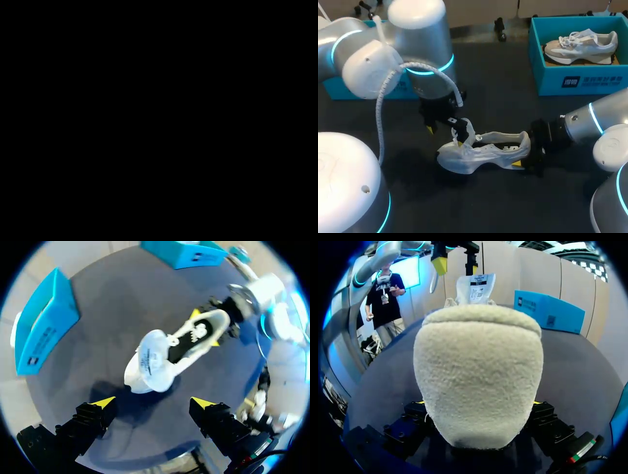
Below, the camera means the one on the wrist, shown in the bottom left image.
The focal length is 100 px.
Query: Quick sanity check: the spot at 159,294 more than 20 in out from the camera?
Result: No
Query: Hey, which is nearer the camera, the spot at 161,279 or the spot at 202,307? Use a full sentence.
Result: In the depth comparison of the spot at 161,279 and the spot at 202,307, the closer one is the spot at 202,307.
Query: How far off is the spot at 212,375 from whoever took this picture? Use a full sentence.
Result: The spot at 212,375 appears at a camera distance of 11.5 in.
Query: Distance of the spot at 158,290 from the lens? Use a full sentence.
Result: The spot at 158,290 appears at a camera distance of 11.2 in.
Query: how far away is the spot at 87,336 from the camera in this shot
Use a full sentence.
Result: The camera sees the spot at 87,336 at a depth of 10.4 in.
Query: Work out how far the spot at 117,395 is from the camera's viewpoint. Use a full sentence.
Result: The spot at 117,395 has a depth from the camera of 10.5 in.
